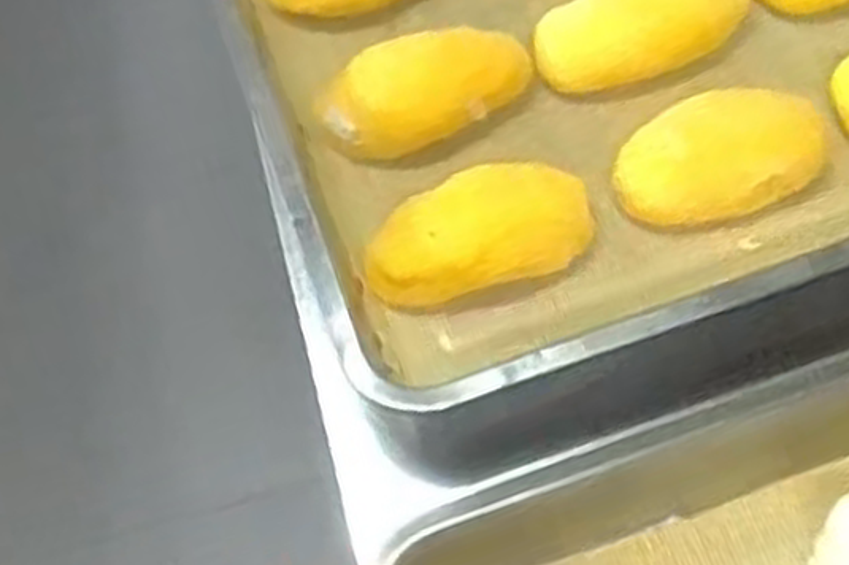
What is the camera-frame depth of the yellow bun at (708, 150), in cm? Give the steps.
Edges: (615, 192), (826, 122)
True size across the view: about 11.7 cm
Size in pixels = sqrt((826 - 615)^2 + (192 - 122)^2) = 222 px
Focal length: about 1170 px
Depth = focal length * true size / size in pixels = 1170 * 11.7 / 222 = 61.7 cm
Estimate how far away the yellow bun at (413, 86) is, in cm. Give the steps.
Edges: (328, 133), (517, 39)
True size across the view: about 11.8 cm
Size in pixels = sqrt((517 - 328)^2 + (133 - 39)^2) = 211 px
Depth = focal length * true size / size in pixels = 1170 * 11.8 / 211 = 65.4 cm
